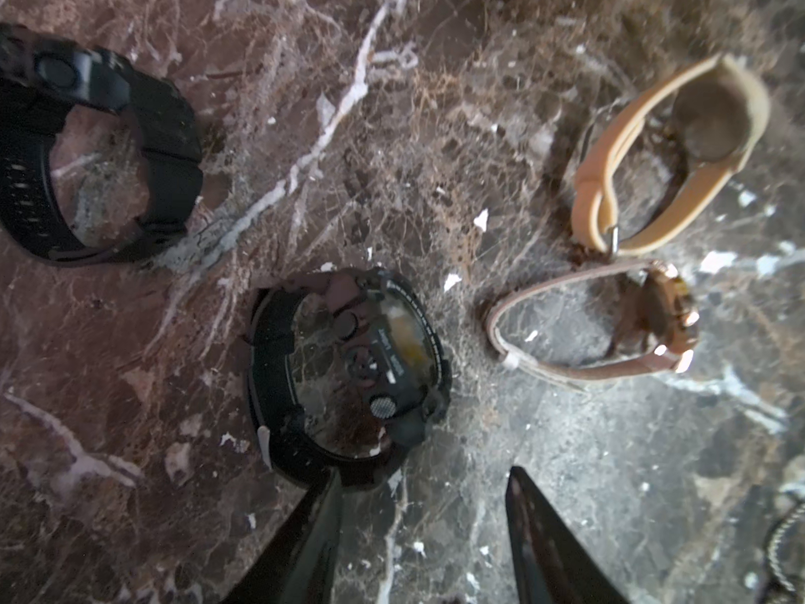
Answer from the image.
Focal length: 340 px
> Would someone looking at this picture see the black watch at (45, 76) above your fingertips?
Yes.
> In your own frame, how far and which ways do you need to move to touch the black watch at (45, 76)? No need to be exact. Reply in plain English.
Move 5 in left, 4 in up and 2 in forward.
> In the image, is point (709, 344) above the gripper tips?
Yes.
